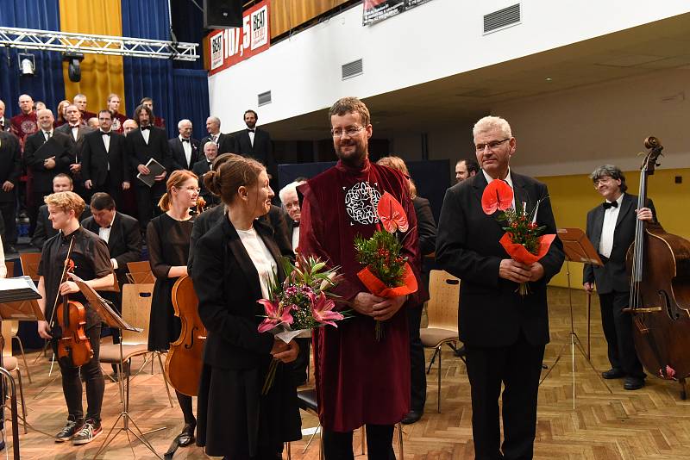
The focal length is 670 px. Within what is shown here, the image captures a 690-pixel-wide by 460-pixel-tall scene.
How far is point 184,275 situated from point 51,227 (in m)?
3.47

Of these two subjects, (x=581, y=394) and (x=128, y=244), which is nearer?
(x=581, y=394)

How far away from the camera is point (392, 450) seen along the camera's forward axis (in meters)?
2.76

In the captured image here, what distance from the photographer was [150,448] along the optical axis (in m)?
3.94

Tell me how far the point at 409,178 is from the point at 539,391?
7.35 ft

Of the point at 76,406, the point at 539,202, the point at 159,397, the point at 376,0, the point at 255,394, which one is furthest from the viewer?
the point at 376,0

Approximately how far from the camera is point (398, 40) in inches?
309

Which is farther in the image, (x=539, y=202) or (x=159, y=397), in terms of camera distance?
(x=159, y=397)

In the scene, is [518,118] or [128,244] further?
[518,118]

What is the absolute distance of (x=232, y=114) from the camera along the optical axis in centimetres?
1194

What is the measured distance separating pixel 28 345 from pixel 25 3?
21.0 feet

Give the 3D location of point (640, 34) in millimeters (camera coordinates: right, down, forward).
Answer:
(2500, -1661, 5676)

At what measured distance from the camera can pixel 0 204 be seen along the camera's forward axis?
7977 mm

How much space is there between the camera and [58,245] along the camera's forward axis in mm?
4176

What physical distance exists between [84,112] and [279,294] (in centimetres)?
884

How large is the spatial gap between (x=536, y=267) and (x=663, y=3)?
3388 millimetres

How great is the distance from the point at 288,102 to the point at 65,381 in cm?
662

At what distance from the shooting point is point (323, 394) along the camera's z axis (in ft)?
8.43

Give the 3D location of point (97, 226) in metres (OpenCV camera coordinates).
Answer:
(-2.06, -0.03, 5.59)

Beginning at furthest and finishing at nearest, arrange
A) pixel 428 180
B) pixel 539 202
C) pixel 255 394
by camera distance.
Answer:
pixel 428 180
pixel 539 202
pixel 255 394

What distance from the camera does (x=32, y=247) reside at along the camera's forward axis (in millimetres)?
8461

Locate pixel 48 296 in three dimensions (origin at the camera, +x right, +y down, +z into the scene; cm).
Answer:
(-182, 41, 412)

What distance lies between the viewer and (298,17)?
9.57 meters
